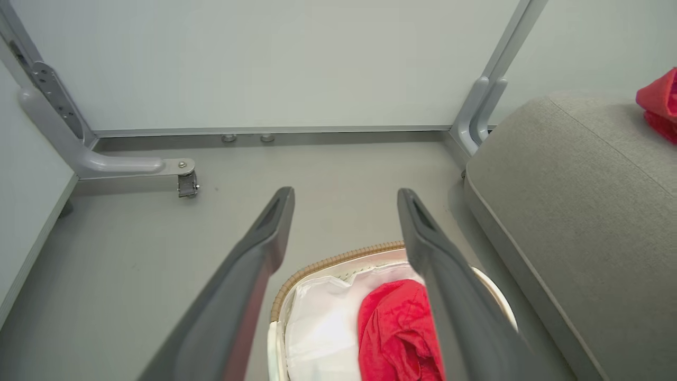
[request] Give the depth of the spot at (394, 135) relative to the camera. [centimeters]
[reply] 84 centimeters.
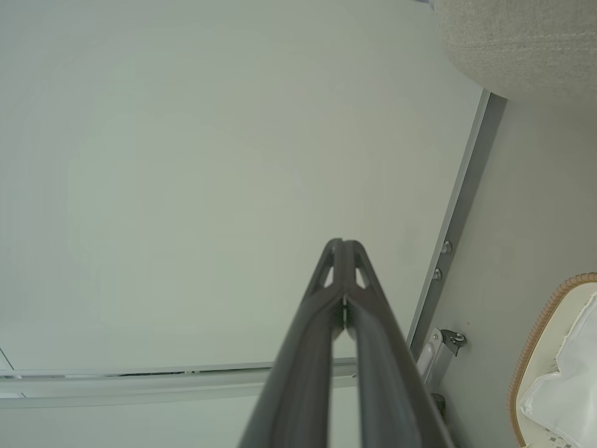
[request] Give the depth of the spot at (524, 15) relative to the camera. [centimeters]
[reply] 18 centimeters.
